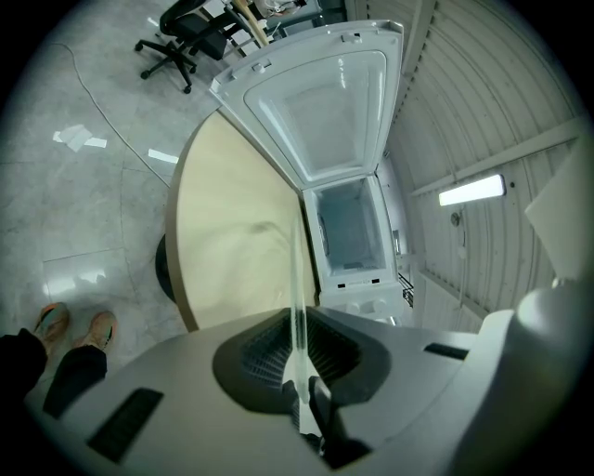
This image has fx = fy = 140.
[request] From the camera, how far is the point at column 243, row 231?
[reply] 0.176 metres
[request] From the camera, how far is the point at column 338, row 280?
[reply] 0.412 metres
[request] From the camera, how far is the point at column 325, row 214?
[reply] 0.648 metres
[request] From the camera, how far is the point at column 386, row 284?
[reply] 0.351 metres
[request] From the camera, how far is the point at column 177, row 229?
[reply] 0.096 metres
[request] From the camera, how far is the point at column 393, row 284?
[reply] 0.337 metres
